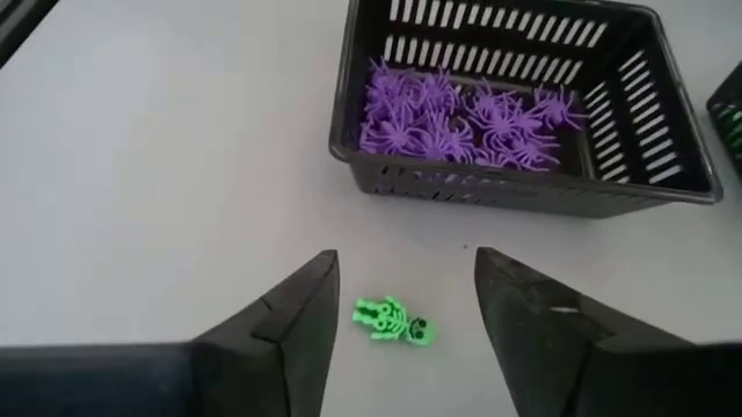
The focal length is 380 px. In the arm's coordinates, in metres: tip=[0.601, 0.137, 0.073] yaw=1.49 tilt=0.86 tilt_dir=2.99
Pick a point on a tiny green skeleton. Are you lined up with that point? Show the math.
Tiny green skeleton: at (392, 322)
Where the gripper would land if it went straight down: (382, 319)
Offset right in the picture ≈ 0.004 m
Offset up in the picture ≈ -0.002 m
Picture right, in the arm's axes = (cos(yaw), sin(yaw)) = (cos(1.49), sin(1.49)) = (0.081, 0.997)
Picture up, in the arm's axes = (-sin(yaw), cos(yaw)) = (-0.997, 0.081)
Move = offset right × picture right + offset up × picture up = 0.004 × (0.081, 0.997) + (-0.002) × (-0.997, 0.081) = (0.002, 0.004) m
Target = tip + move = (0.601, 0.137) + (0.002, 0.004) = (0.603, 0.141) m
Distance to move = √(0.002² + 0.004²) = 0.004 m
Lined up (within 0.02 m)? 0.004 < 0.02, so yes
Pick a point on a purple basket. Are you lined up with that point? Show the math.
Purple basket: at (524, 110)
Where the gripper would land if it went straight down: (382, 319)
Offset right in the picture ≈ 0.084 m
Offset up in the picture ≈ 0.118 m
Picture right, in the arm's axes = (cos(yaw), sin(yaw)) = (cos(1.49), sin(1.49)) = (0.081, 0.997)
Picture up, in the arm's axes = (-sin(yaw), cos(yaw)) = (-0.997, 0.081)
Move = offset right × picture right + offset up × picture up = 0.084 × (0.081, 0.997) + 0.118 × (-0.997, 0.081) = (-0.111, 0.093) m
Target = tip + move = (0.601, 0.137) + (-0.111, 0.093) = (0.490, 0.230) m
Distance to move = √((-0.111)² + 0.093²) = 0.145 m
Lined up (within 0.02 m)? 0.145 ≥ 0.02, so no
